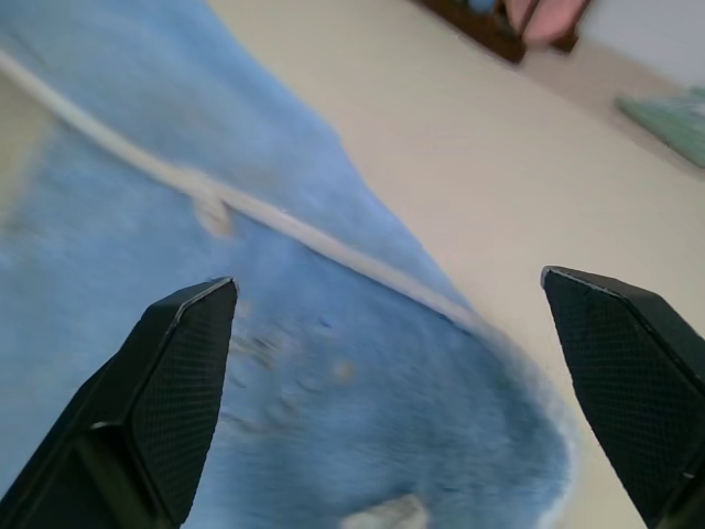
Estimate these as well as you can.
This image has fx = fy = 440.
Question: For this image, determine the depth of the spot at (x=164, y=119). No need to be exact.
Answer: The depth is 22 cm.

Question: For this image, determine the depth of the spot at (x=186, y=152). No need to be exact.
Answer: The depth is 21 cm.

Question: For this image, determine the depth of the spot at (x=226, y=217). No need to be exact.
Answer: The depth is 19 cm.

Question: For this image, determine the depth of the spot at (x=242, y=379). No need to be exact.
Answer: The depth is 14 cm.

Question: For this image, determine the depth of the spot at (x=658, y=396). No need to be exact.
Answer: The depth is 7 cm.

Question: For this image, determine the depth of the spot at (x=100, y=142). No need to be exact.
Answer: The depth is 20 cm.

